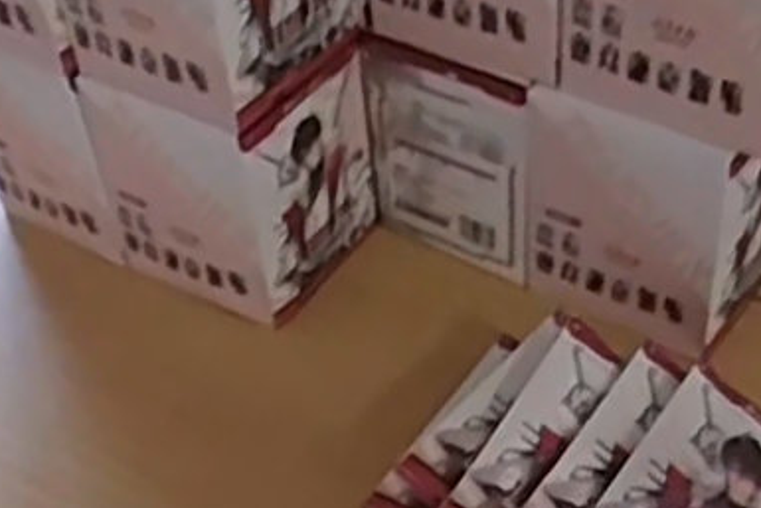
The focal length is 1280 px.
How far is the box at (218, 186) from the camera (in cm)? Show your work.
Opposite edges: (97, 167), (374, 169)
Real size ≈ 12.2 cm
Apparent size = √((374 - 97)² + (169 - 167)²) = 277 px
Depth = focal length × real size / apparent size = 1280 × 12.2 / 277 = 56.4 cm
